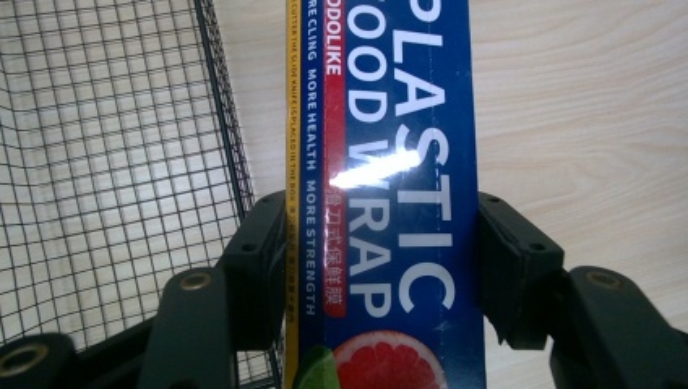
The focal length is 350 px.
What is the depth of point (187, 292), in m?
0.065
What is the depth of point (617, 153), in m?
0.298
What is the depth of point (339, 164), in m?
0.084
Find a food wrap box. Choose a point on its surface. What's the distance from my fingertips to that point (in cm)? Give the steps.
Where the fingertips would meet: pixel (374, 218), depth ~ 11.4 cm
Food wrap box: pixel (385, 316), depth ~ 7.9 cm
Forward = object depth - fingertip depth = 7.9 - 11.4 = -3.5 cm
Right of the fingertips ~ 0.0 cm
Down from the fingertips ~ 2.0 cm
Distance = sqrt(forward**2 + right**2 + down**2) = sqrt((-3.5)**2 + 0.0**2 + 2.0**2) = 4.0 cm
